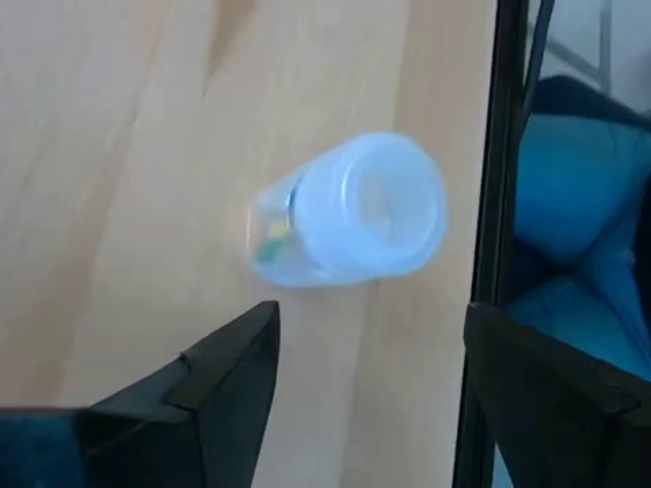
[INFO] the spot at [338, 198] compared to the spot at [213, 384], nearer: the spot at [213, 384]
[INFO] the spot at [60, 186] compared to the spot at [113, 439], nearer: the spot at [113, 439]
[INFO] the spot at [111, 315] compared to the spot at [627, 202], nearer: the spot at [111, 315]
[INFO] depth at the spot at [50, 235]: 12.1 cm
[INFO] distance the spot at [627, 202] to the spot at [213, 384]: 63.3 cm
